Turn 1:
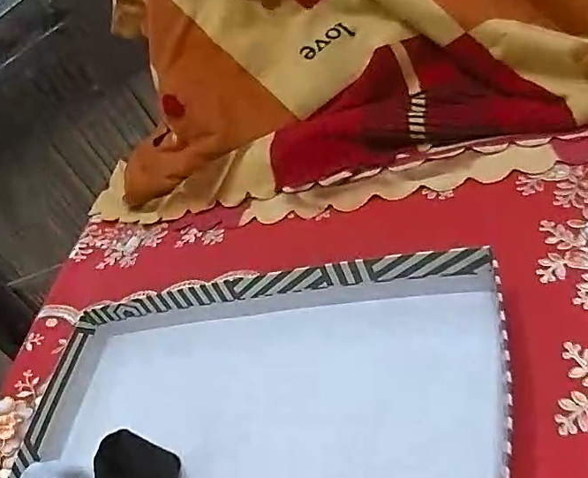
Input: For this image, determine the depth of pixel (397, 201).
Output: 17.1 in from the camera.
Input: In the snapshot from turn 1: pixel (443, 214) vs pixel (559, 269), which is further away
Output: Pixel (443, 214) is farther.
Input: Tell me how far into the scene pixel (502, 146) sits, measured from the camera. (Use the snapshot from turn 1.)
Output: Close to 17.1 in.
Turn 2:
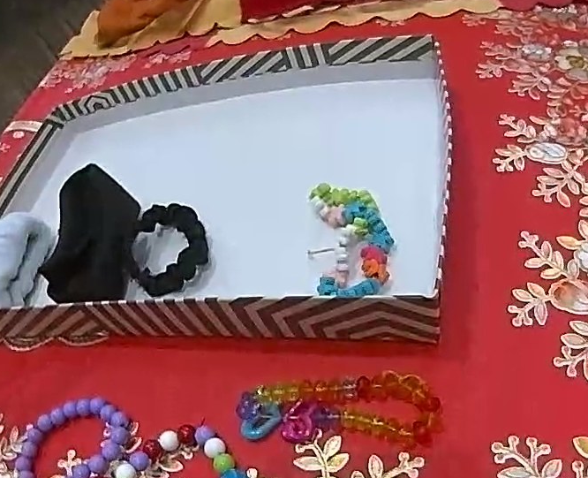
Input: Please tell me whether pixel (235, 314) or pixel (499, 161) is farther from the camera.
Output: Pixel (499, 161) lies farther out.
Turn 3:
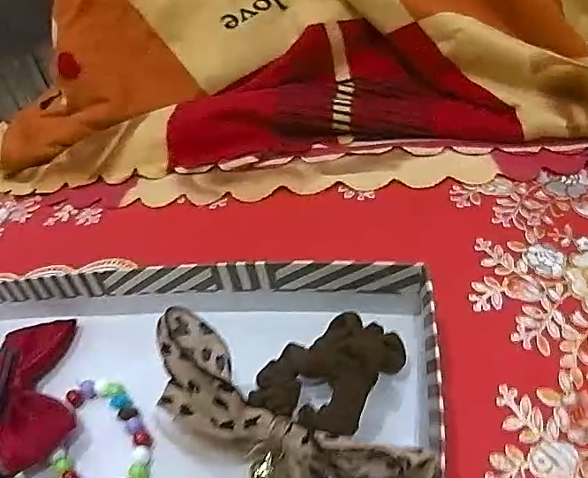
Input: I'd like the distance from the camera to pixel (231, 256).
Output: I'd estimate 13.6 in.
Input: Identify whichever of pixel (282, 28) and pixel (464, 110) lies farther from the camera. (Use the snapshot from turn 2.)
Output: Pixel (282, 28), by depth.
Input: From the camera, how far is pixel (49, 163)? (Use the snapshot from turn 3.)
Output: That's 18.6 in.
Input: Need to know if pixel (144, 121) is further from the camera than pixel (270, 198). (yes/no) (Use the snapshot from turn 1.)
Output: yes
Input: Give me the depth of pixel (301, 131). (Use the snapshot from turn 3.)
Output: Roughly 16.6 in from the viewpoint.
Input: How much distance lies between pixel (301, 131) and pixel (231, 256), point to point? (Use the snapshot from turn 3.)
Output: Around 5.1 in.
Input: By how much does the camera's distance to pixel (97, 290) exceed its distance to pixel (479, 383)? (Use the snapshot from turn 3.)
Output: About 2.1 in further away.
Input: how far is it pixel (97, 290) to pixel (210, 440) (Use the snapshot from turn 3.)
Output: My estimate is 4.8 in.
